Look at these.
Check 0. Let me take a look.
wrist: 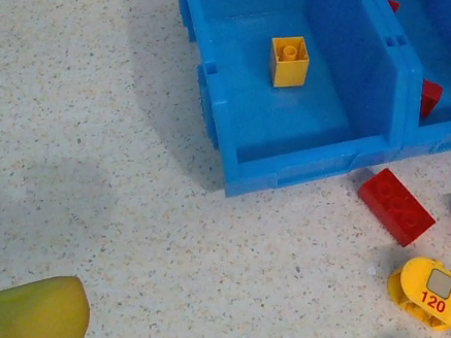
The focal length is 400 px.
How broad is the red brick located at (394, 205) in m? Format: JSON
{"estimate_m": 0.037}
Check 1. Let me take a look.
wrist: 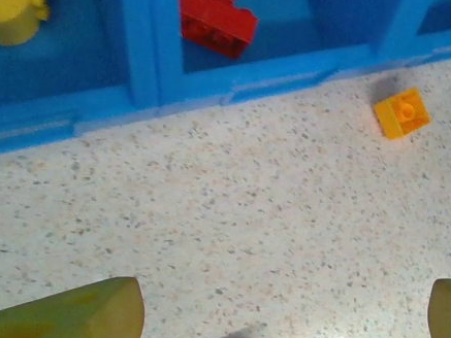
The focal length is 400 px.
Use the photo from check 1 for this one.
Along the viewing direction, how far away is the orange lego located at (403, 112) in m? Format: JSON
{"estimate_m": 0.318}
